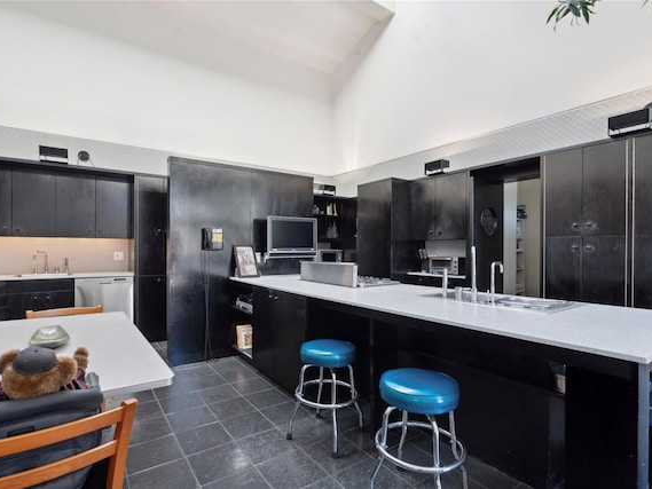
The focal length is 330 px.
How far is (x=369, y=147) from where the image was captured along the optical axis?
6.18 metres

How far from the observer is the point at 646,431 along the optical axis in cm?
122

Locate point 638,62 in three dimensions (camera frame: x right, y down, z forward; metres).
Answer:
(2.92, -1.70, 3.20)

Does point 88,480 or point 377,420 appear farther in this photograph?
point 377,420

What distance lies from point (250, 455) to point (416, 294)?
5.24ft

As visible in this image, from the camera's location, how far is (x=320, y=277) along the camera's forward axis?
337cm

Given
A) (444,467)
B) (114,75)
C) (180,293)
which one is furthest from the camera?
(114,75)

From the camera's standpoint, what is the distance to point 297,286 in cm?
302

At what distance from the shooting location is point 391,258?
16.3ft

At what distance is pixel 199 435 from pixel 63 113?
4444mm

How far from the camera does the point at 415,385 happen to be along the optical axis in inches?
66.6

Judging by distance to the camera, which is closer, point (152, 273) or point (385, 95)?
point (152, 273)

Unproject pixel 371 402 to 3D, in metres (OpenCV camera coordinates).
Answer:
(0.32, 1.12, 2.35)

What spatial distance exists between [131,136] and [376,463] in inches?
198

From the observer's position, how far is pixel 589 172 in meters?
3.24

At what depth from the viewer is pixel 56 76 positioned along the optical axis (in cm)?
424

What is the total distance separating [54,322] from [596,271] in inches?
175

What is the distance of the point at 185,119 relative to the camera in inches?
204

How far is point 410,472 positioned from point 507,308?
45.0 inches

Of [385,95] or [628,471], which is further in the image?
[385,95]

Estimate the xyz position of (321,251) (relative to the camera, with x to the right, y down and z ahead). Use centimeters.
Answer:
(-10, 13, 631)

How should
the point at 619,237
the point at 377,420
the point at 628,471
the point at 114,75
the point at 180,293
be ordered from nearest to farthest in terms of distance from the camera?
the point at 628,471, the point at 377,420, the point at 619,237, the point at 180,293, the point at 114,75

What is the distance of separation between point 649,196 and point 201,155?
215 inches
